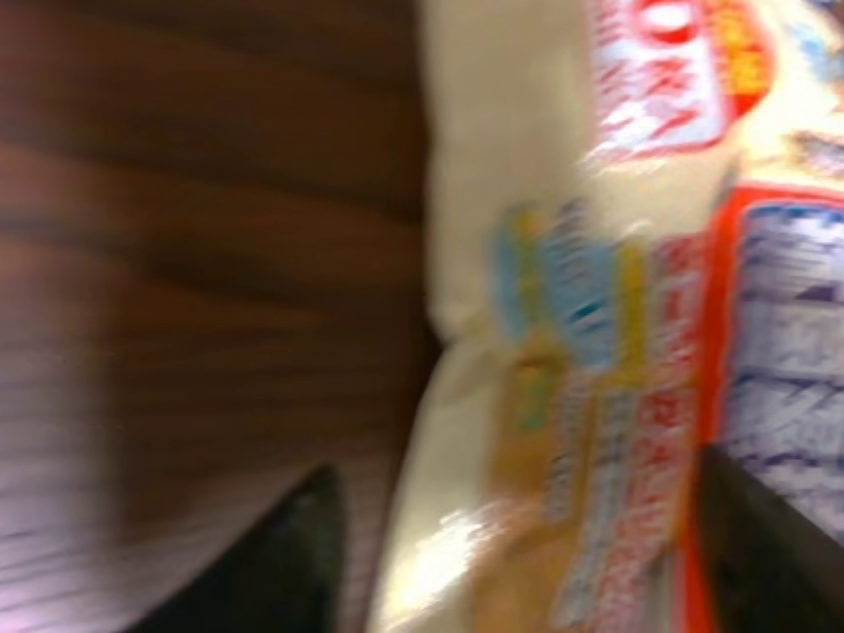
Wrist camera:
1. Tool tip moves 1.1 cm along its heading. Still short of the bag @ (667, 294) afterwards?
yes
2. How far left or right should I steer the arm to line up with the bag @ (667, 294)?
1.1 in to the right
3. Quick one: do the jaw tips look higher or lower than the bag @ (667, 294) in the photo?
lower
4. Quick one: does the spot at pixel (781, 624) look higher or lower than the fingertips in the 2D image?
lower
